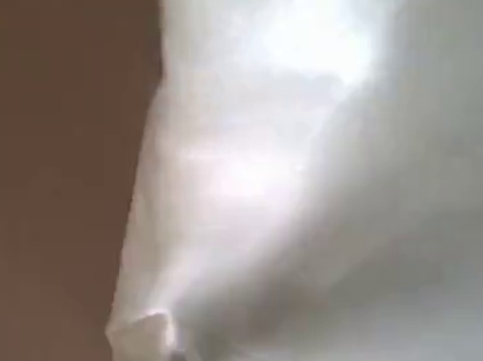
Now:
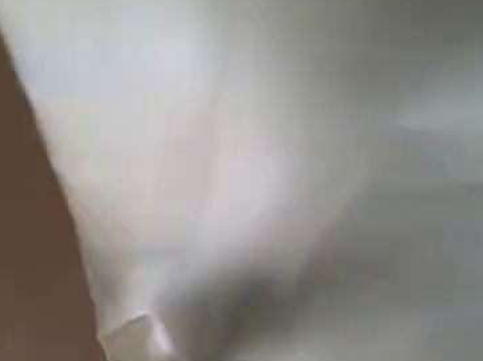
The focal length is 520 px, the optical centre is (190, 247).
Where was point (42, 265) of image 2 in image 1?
[27, 334]
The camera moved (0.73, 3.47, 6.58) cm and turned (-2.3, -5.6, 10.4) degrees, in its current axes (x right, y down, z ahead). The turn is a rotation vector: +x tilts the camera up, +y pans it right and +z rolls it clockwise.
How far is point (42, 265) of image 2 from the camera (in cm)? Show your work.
Match in image 1: (27, 334)
Lens distortion: small
Corrected for the turn = (27, 334) rotated by (2.3, 5.6, -10.4) degrees = (98, 334)
Disparity in y = 334 - 265 = 69 px
Pixels from centre = 334 - 247 = 87 px
Depth = (focal length · move down - pixels from centre · move ahead) / disparity = (520 · 3.47 - 87 · 6.58) / 69 = (1804.4 - 572.46) / 69 = 1231.94 / 69 = 17.9 cm
